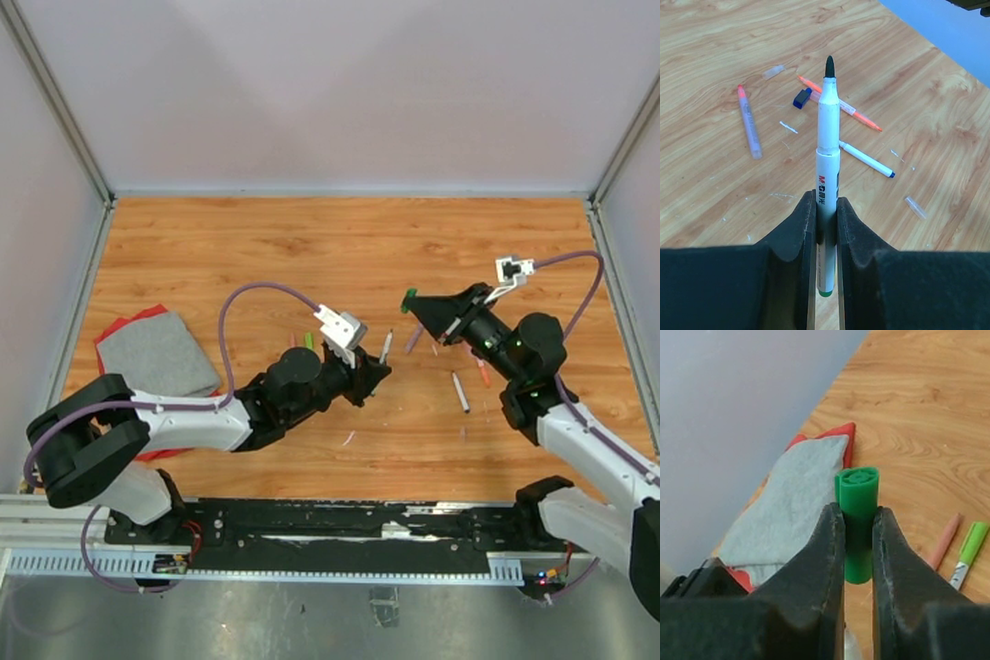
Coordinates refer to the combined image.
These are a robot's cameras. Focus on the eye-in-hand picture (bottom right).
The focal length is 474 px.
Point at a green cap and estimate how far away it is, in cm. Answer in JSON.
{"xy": [858, 496], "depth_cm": 13.2}
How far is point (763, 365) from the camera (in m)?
0.83
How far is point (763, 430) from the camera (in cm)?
84.9
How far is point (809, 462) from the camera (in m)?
0.65
